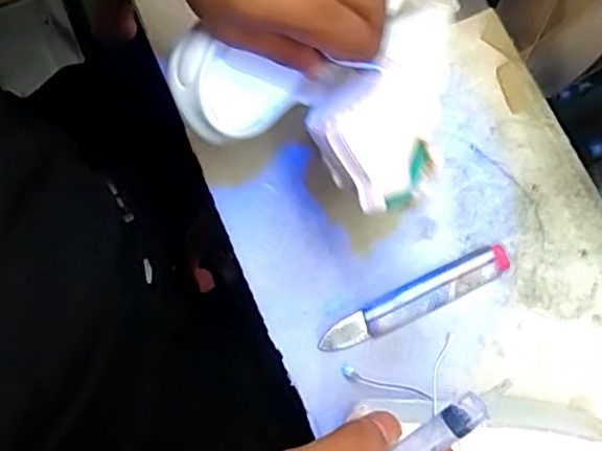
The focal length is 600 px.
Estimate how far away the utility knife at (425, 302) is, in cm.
48.2
